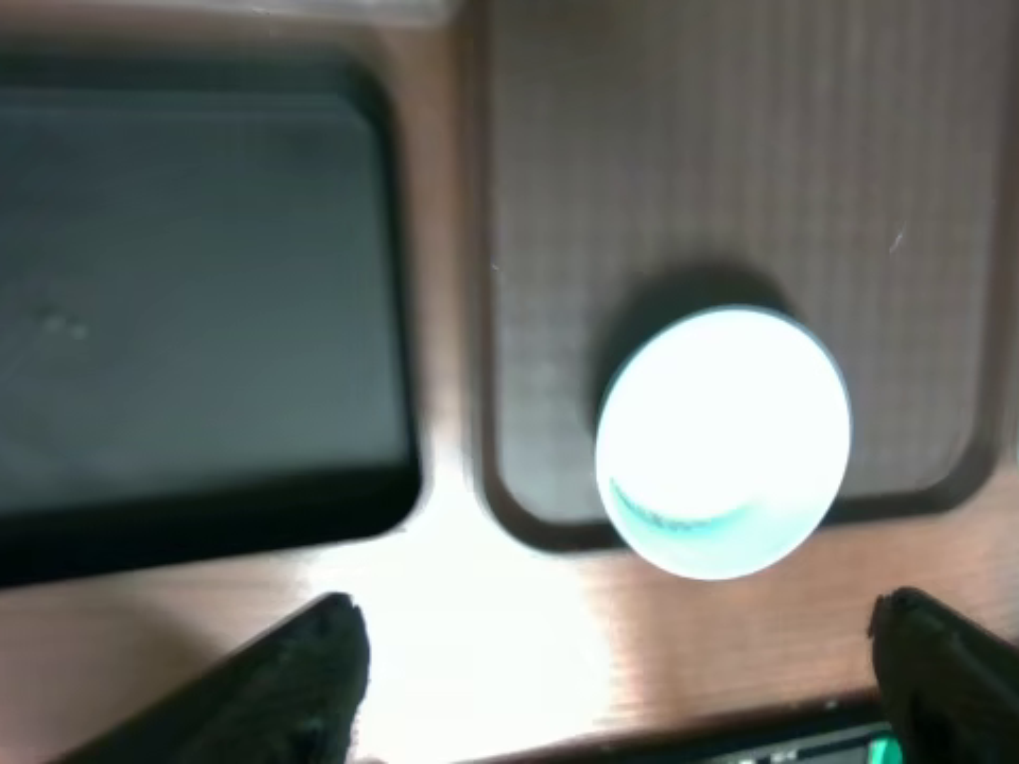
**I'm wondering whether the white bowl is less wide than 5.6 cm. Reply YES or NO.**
NO

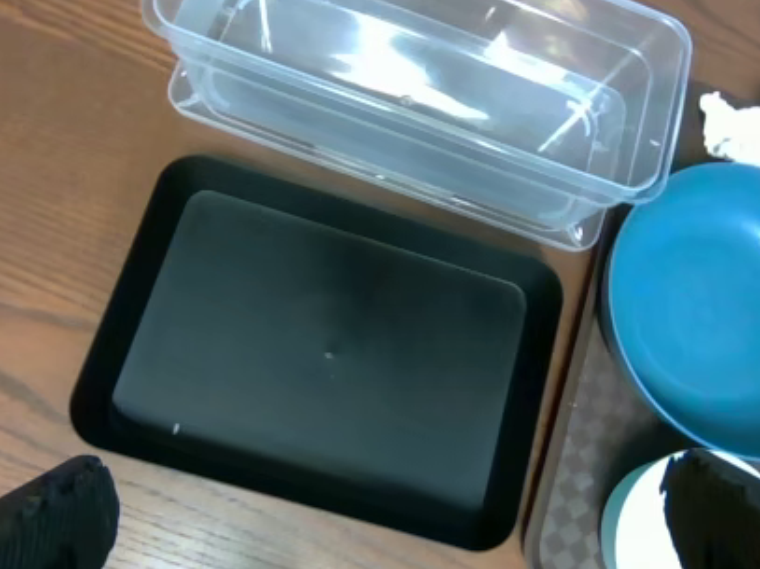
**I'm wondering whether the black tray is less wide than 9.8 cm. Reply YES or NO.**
NO

